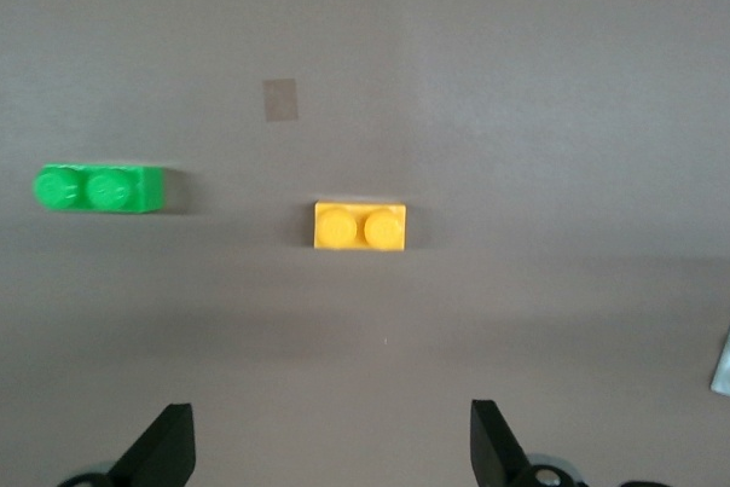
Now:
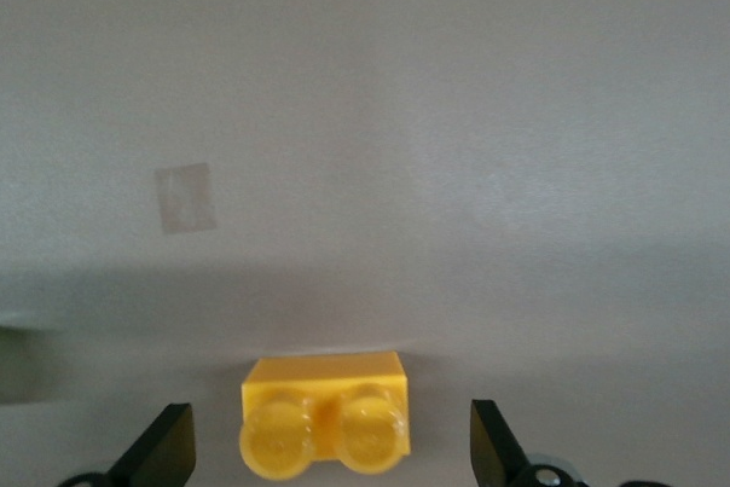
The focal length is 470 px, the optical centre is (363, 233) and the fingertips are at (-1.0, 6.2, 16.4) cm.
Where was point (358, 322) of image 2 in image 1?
[380, 182]
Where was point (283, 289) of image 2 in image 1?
[336, 159]
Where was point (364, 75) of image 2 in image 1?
[394, 29]
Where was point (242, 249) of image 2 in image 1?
[313, 134]
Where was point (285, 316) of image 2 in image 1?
[336, 175]
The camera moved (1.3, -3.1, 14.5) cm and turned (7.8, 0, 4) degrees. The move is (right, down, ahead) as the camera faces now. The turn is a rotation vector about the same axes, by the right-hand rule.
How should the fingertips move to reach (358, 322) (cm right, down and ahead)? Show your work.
Match in image 1: (380, 182)
Lens distortion: small
Corrected for the turn = (380, 182) rotated by (-7.8, 0, -4) degrees = (379, 245)
Shift in y = 245 - 322 = -77 px
Pixels from centre = 245 - 233 = 12 px
Depth = (focal length · move down - pixels from centre · move ahead) / shift = (470 · (-3.1) - 12 · 14.5) / (-77) = (-1457 - 174) / (-77) = -1631 / (-77) = 21.2 cm
Right of the camera = (x - centre x) · depth / focal length = (358 - 363) · 21.2 / 470 = -0.2 cm
Down from the camera = (y - centre y) · depth / focal length = (322 - 233) · 21.2 / 470 = 4.0 cm
Offset = (right, down, depth) - fingertips = (-0.2, 4.0, 21.2) - (-1.0, 6.2, 16.4) = (0.8, -2.2, 4.8) cm
Between the fingers? no
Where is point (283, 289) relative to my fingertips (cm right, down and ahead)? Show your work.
Match in image 1: (336, 159)
Lens distortion: small
Corrected for the turn = (336, 159) rotated by (-7.8, 0, -4) degrees = (333, 226)
Shift in y = 226 - 289 = -63 px
Pixels from centre = 226 - 233 = -7 px
Depth = (focal length · move down - pixels from centre · move ahead) / shift = (470 · (-3.1) - (-7) · 14.5) / (-63) = (-1457 - (-101.5)) / (-63) = -1355.5 / (-63) = 21.5 cm
Right of the camera = (x - centre x) · depth / focal length = (283 - 363) · 21.5 / 470 = -3.7 cm
Down from the camera = (y - centre y) · depth / focal length = (289 - 233) · 21.5 / 470 = 2.6 cm
Offset = (right, down, depth) - fingertips = (-3.7, 2.6, 21.5) - (-1.0, 6.2, 16.4) = (-2.7, -3.6, 5.1) cm
Between the fingers? no
